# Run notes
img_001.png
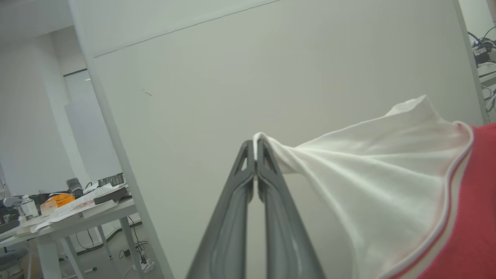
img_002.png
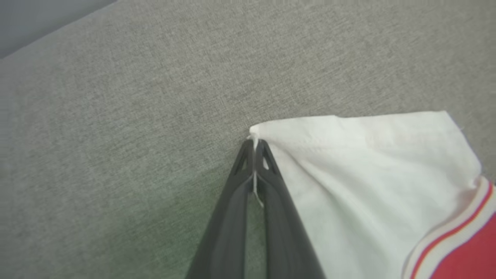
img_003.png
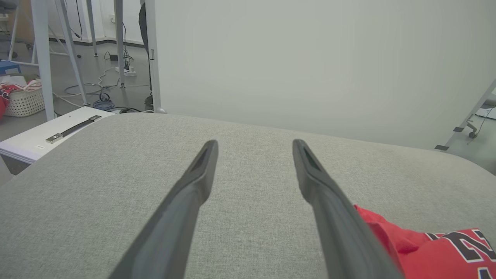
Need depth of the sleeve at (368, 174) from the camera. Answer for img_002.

4 in

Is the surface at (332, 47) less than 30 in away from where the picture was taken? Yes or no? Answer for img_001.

yes

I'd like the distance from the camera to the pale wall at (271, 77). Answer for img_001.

16 in

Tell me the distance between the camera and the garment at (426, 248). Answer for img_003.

8 in

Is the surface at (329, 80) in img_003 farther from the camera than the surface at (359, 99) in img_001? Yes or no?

yes

